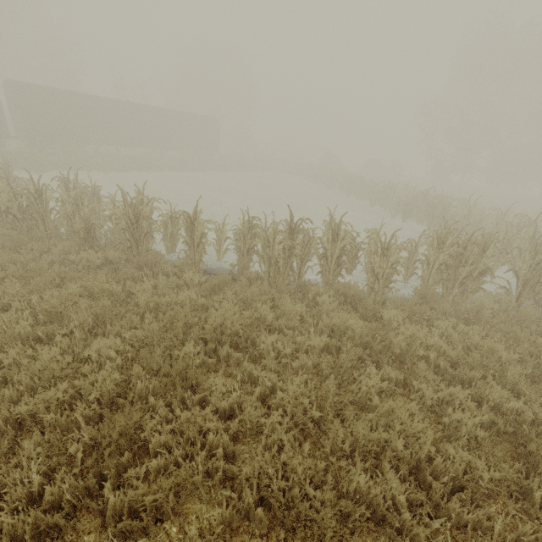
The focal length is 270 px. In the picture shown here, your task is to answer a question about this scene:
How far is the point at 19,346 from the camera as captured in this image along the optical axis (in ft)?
11.6

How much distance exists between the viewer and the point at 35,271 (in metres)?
5.48

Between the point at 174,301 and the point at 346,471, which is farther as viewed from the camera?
the point at 174,301

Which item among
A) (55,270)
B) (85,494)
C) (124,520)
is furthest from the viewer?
(55,270)

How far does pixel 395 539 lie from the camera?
8.01 feet

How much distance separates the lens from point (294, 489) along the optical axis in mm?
2580

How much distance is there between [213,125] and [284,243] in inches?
1229

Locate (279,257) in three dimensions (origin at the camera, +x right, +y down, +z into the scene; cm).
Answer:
(21, -33, 645)

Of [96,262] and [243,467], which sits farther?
[96,262]

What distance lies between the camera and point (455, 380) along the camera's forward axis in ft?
14.7

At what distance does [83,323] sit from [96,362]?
82 cm

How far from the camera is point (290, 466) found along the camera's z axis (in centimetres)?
270

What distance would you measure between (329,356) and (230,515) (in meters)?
2.52

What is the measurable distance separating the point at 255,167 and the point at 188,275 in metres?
32.1

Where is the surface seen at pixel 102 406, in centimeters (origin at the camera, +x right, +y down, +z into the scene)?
(-210, 169, 339)

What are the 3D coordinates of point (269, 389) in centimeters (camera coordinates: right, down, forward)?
(-2, 169, 385)

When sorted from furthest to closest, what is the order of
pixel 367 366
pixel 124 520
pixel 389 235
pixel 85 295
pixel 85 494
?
pixel 389 235 > pixel 85 295 > pixel 367 366 > pixel 85 494 > pixel 124 520

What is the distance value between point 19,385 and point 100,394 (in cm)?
90

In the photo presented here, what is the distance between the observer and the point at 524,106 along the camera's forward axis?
29562 millimetres

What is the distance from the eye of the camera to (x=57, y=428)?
3.04 meters

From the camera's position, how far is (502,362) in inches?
178

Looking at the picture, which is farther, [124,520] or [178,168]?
[178,168]
